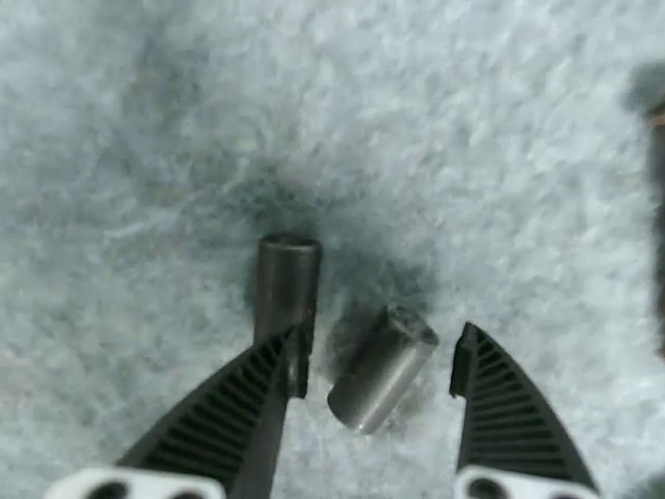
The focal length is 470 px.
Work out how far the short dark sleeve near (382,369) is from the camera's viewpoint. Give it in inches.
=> The camera is separated from the short dark sleeve near (382,369) by 5.0 inches.
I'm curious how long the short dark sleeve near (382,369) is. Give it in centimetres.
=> End to end, the short dark sleeve near (382,369) spans about 3.6 centimetres.
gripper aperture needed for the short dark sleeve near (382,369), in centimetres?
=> Edge to edge, the short dark sleeve near (382,369) spans 1.7 centimetres.
